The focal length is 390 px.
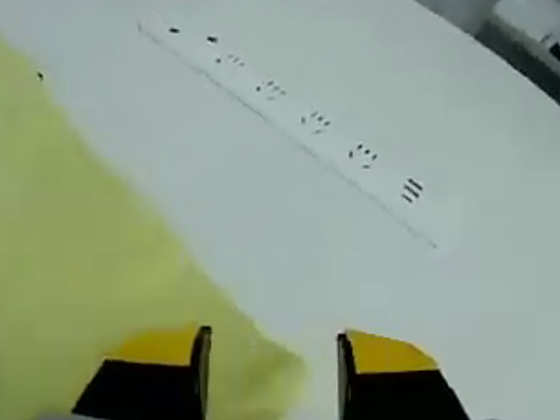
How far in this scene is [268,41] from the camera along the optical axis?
13.11 inches

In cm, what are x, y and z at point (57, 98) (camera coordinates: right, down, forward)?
(-13.7, -6.5, 20.3)

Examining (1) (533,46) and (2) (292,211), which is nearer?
(2) (292,211)

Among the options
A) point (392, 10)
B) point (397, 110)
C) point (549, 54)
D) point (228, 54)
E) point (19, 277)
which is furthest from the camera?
point (549, 54)

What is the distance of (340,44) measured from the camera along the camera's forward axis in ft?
1.260

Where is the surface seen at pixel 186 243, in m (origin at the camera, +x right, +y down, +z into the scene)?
(-0.044, 0.016, 0.179)

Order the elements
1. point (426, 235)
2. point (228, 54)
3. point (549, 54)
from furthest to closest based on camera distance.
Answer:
point (549, 54) → point (228, 54) → point (426, 235)

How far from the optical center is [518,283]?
0.240 m

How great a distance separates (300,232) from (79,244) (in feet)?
0.366

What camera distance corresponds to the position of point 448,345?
0.623ft

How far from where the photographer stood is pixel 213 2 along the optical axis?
35.4 centimetres

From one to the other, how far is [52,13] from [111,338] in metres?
0.276

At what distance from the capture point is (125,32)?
26.9cm

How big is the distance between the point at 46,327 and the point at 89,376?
2.6 centimetres

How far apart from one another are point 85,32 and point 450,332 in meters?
0.328

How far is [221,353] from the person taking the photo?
147mm

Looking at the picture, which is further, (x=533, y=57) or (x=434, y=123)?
(x=533, y=57)

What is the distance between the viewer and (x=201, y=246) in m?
0.181

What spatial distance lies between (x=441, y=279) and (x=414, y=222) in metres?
0.043

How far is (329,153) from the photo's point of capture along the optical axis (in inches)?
10.10

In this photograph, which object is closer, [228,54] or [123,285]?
[123,285]

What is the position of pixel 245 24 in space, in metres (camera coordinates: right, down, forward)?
(-0.033, -0.178, 0.341)

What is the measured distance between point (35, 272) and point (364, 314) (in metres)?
0.153
